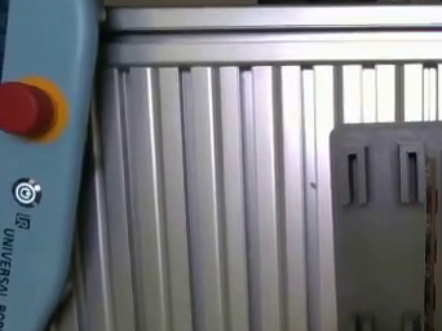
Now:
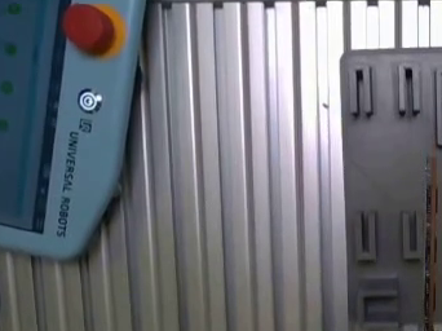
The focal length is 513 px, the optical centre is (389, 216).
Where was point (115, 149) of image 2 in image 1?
[60, 248]
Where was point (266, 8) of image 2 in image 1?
[242, 72]
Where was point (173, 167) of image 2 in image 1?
[134, 258]
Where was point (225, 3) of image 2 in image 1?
[193, 67]
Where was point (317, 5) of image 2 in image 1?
[302, 69]
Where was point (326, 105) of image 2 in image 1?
[314, 184]
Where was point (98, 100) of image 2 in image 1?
[38, 191]
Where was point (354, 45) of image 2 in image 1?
[347, 116]
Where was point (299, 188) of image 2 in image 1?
[282, 283]
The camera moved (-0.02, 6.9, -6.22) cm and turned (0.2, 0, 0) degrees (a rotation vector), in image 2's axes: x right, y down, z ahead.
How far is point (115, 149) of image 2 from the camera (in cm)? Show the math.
In image 1: (60, 248)
Lens distortion: too large to triangulate
Depth: about 36.8 cm
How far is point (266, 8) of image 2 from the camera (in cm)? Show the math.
In image 1: (242, 72)
Lens distortion: small
With the camera's turn undone = (242, 72) rotated by (-0.2, 0, 0) degrees = (242, 74)
Parallax in y = 74 - 8 = 66 px
Pixels from centre = 74 - 216 = -142 px
Depth = (focal length * move down - pixels from centre * move ahead) / parallax = (513 * 6.9 - (-142) * (-6.22)) / 66 = (3539.7 - 883.24) / 66 = 2656.46 / 66 = 40.2 cm
